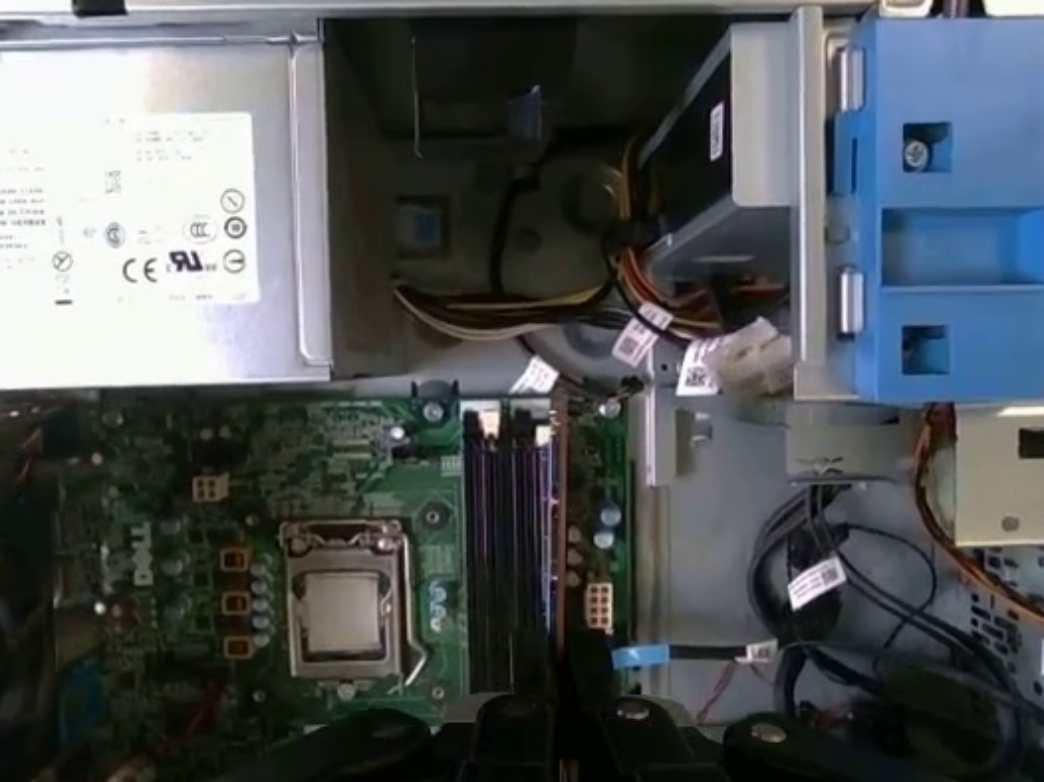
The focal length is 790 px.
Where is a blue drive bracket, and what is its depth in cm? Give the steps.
Position in the image: (941, 201)
Opposite edges: (940, 20), (940, 399)
Span in pixels = 399 - 20 = 379 px
True span: about 8.1 cm
Depth = focal length * true span / span in pixels = 790 * 8.1 / 379 = 16.9 cm
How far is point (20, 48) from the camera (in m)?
0.173
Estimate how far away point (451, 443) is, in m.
0.324
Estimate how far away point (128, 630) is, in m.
0.327
